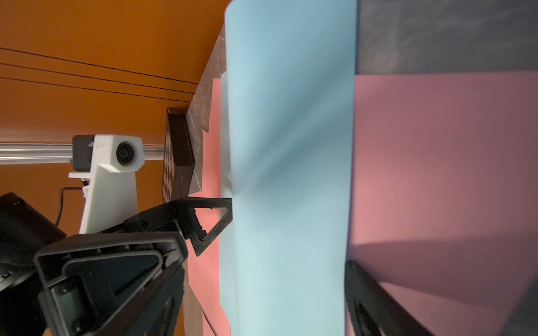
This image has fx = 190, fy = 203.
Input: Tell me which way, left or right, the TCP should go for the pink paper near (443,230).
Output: Right
